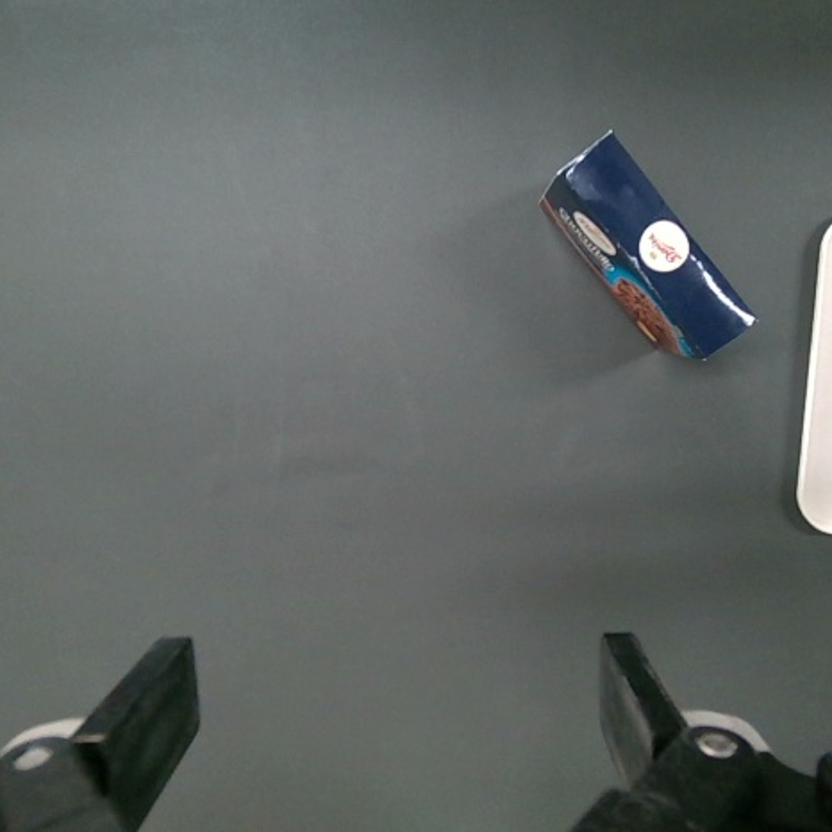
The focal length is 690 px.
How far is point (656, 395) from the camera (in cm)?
56.7
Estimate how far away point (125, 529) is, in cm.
58.2
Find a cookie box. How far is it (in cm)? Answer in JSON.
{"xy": [648, 247], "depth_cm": 44.8}
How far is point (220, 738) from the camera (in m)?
0.62
